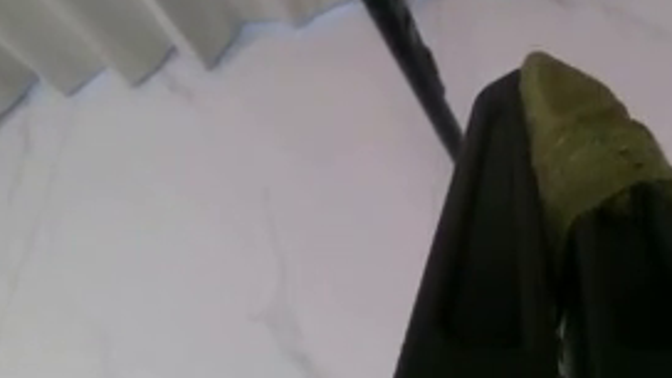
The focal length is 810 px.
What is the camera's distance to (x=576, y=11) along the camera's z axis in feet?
4.496

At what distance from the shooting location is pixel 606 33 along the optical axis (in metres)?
1.318

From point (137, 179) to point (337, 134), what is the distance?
0.404m

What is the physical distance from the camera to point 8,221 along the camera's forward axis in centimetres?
166.3

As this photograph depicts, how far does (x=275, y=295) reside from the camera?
1.323 metres

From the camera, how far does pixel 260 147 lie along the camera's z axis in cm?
150.1

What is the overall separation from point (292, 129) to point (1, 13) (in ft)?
2.037

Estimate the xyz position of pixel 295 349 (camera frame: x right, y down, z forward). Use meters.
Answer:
(-0.053, 0.240, 1.258)

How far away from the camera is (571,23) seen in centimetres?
136.2

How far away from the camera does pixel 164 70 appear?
171.6 centimetres

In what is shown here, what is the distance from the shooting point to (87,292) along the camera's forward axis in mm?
1484

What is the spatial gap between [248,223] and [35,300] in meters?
0.412

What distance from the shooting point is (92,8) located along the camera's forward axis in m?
1.591

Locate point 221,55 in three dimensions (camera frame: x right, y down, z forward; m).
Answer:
(-0.225, -0.275, 1.671)

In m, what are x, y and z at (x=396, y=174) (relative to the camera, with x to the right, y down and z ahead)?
(0.108, -0.026, 1.348)
